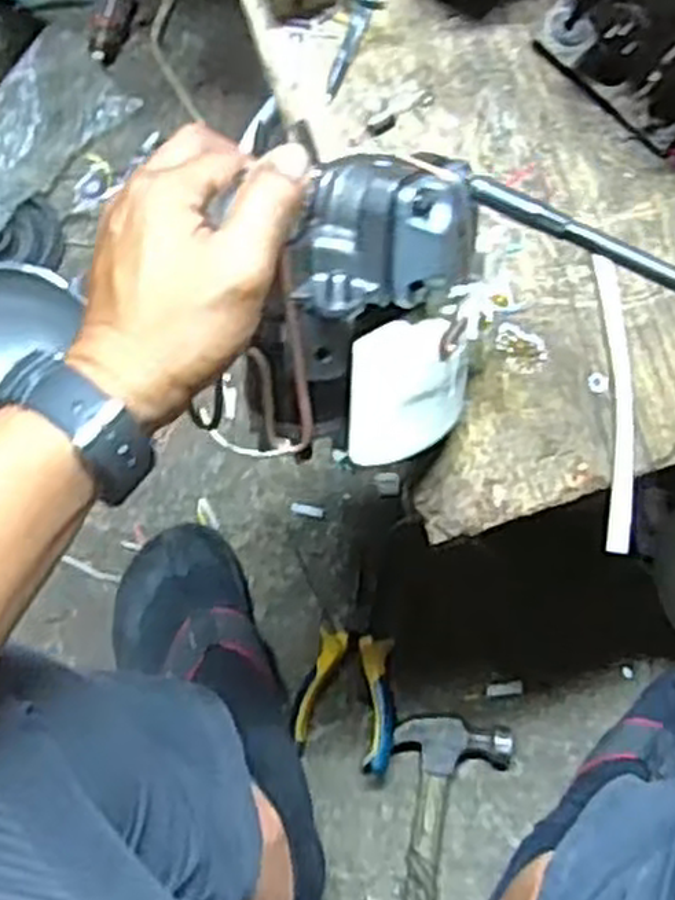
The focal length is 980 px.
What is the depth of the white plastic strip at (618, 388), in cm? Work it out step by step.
Opposite edges: (610, 264), (623, 556)
Real size ≈ 14.5 cm
Size in pixels = √((623 - 610)² + (556 - 264)²) = 292 px
Depth = focal length · real size / size in pixels = 980 · 14.5 / 292 = 48.7 cm
